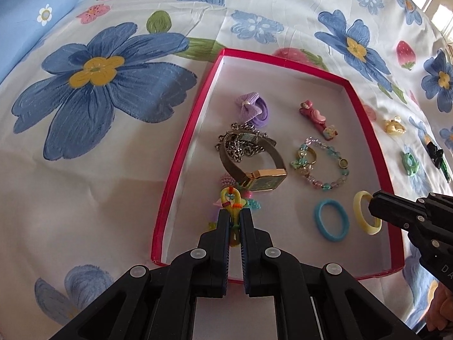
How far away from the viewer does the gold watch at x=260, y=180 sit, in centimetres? Maybe 15.2 centimetres.
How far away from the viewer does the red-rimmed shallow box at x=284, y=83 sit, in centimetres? Maybe 26.5 centimetres.
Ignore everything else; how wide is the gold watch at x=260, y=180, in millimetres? I'd estimate 66 millimetres.
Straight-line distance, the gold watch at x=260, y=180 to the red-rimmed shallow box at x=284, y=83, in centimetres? Around 18.1 centimetres.
